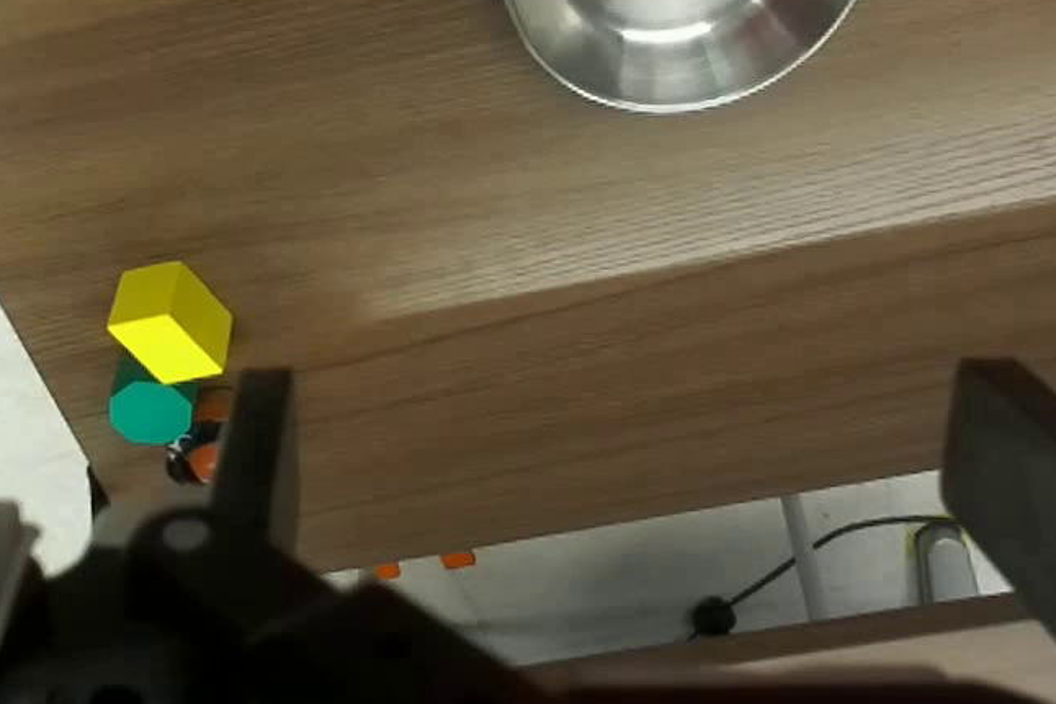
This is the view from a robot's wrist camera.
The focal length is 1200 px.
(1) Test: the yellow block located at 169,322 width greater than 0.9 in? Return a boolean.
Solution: true
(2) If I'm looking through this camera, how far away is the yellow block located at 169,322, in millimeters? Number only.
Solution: 510
